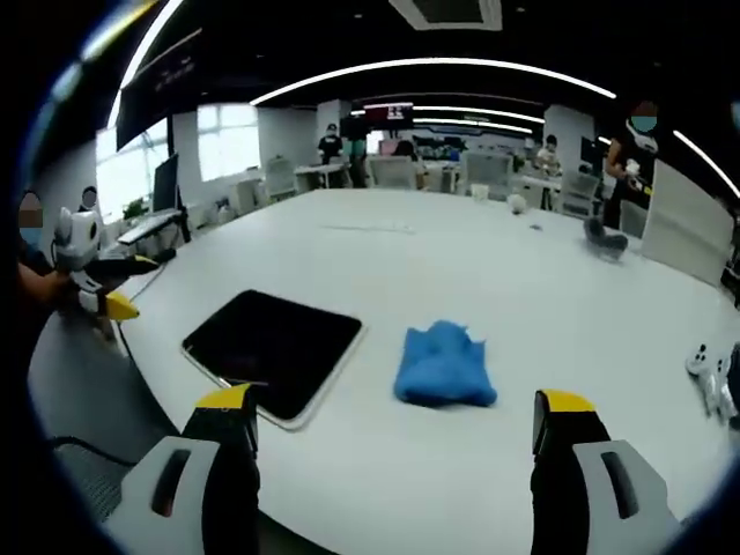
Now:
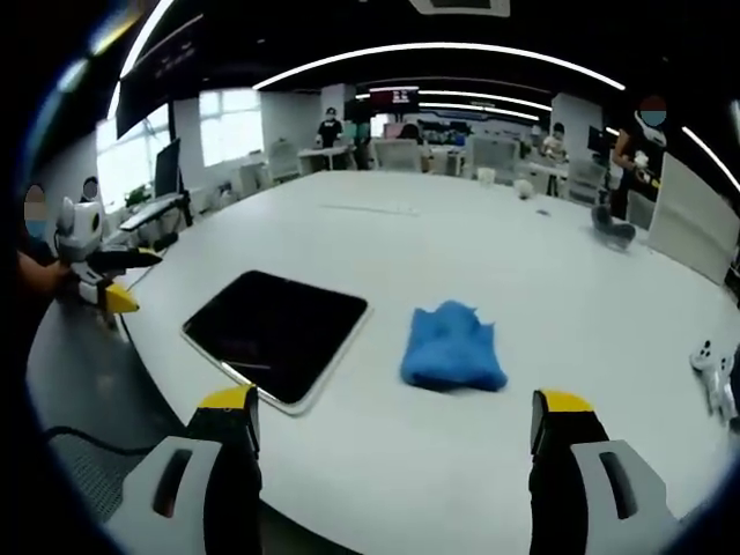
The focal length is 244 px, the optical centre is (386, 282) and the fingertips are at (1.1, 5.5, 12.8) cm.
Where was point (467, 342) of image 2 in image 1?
[459, 359]
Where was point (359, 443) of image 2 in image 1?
[354, 456]
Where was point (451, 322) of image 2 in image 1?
[443, 340]
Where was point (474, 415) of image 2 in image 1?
[467, 430]
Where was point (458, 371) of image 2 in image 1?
[450, 388]
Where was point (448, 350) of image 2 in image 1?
[440, 368]
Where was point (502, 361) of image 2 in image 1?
[492, 378]
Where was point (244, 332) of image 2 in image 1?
[242, 349]
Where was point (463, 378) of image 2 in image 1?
[455, 395]
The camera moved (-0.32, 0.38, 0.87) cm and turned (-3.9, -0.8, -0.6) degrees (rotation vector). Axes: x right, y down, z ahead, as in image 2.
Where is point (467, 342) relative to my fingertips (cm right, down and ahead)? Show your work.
Match in image 1: (459, 359)
Lens distortion: small
Corrected for the turn = (459, 359) rotated by (3.9, 0.8, 0.6) degrees = (461, 342)
Shift in x = 461 - 467 = -6 px, too small to triangulate
Depth by eye: about 21.6 cm
Right of the camera: about 7.6 cm
Down from the camera: about 5.6 cm
Offset = (right, down, depth) - fingertips = (7.6, 5.6, 21.6) - (1.1, 5.5, 12.8) = (6.5, 0.1, 8.8) cm
Between the fingers? no
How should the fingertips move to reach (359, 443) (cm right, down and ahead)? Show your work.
Match in image 1: (354, 456)
Lens distortion: too large to triangulate
Depth by eye: about 15.7 cm
Right of the camera: about -2.1 cm
Down from the camera: about 12.3 cm
Offset = (right, down, depth) - fingertips = (-2.1, 12.3, 15.7) - (1.1, 5.5, 12.8) = (-3.2, 6.8, 2.9) cm
Between the fingers? no
